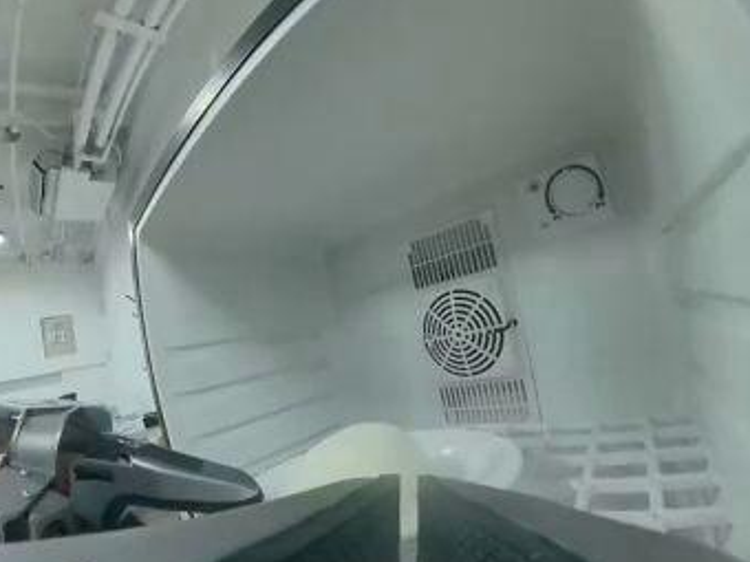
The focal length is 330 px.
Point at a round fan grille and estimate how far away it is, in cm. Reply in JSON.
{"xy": [466, 327], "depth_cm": 28.8}
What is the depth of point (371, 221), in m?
0.33
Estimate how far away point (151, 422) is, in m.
2.02
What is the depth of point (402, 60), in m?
0.14
